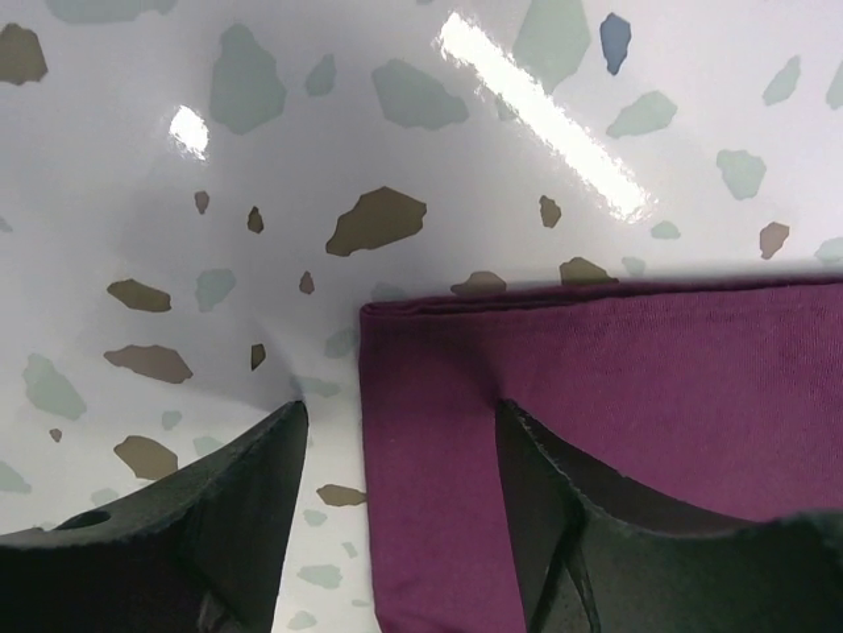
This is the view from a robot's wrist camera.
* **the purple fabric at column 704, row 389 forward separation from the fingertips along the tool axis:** 0.5 in.
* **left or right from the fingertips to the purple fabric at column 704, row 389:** Right.
